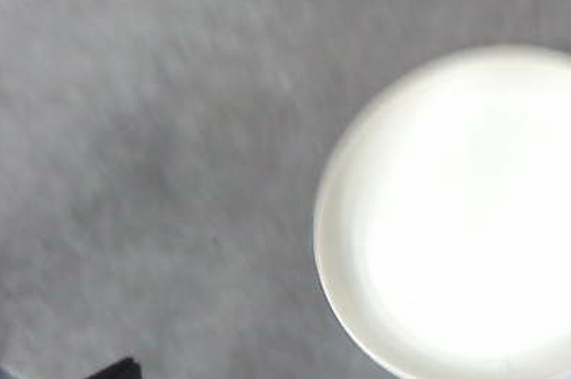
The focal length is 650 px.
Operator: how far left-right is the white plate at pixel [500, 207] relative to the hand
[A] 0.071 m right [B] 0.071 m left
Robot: A
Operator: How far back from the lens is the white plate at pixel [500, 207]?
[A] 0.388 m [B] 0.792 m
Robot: A
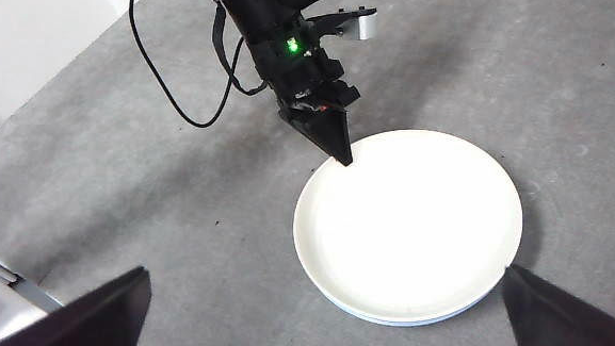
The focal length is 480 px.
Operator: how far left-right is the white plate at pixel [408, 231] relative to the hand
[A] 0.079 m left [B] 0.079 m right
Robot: B
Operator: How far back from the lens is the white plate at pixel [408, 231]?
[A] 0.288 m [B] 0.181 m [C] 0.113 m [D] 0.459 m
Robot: D
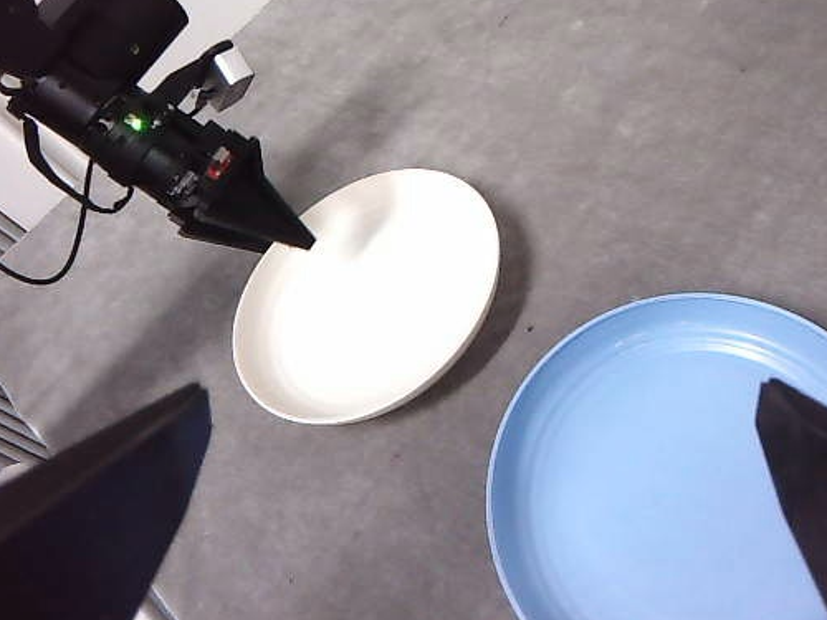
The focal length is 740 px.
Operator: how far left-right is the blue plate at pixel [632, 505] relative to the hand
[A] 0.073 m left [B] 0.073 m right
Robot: B
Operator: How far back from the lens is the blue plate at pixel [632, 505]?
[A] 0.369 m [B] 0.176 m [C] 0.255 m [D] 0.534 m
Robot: A
